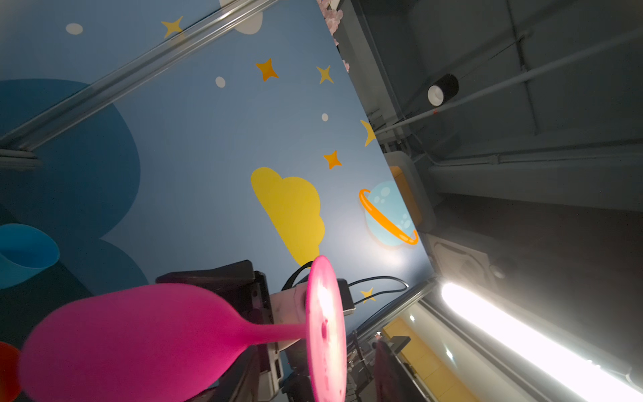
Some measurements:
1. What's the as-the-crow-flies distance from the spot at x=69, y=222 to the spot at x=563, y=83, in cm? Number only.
314.8
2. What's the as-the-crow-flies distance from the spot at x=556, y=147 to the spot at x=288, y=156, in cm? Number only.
242.8
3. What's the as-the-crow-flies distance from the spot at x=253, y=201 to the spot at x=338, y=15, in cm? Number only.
64.3
